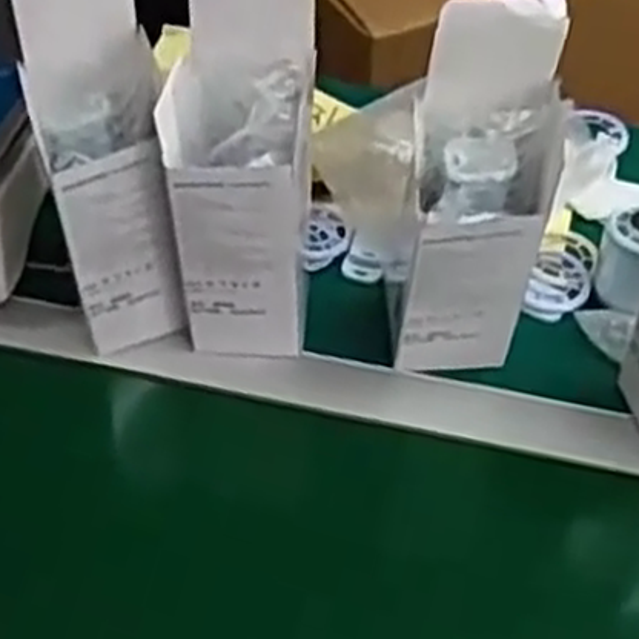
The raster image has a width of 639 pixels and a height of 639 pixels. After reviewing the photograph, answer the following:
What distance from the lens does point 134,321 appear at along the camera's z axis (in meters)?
0.74

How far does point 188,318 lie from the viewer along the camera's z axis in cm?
74.3

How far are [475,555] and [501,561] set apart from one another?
0.02 m

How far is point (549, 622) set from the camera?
0.80 m

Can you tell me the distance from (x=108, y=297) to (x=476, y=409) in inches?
9.80

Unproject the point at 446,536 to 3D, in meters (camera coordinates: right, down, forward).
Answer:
(0.094, 0.161, 0.844)

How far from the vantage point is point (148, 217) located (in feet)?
2.25

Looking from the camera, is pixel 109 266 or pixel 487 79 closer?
pixel 487 79

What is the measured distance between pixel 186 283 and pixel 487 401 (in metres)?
0.21

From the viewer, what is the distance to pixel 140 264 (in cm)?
71.7

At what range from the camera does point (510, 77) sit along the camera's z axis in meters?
0.61

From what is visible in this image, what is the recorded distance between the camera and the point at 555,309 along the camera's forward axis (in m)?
0.79

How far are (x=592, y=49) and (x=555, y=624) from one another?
25.61 inches

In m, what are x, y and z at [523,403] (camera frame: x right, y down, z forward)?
(0.131, 0.054, 0.741)

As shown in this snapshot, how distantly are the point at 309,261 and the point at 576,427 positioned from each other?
21.8 centimetres

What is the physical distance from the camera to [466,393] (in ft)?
2.46

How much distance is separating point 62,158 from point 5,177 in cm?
8.7

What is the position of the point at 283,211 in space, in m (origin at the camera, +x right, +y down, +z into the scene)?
(-0.021, -0.063, 0.677)

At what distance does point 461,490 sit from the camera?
84.0 centimetres

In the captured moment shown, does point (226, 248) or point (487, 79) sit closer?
point (487, 79)
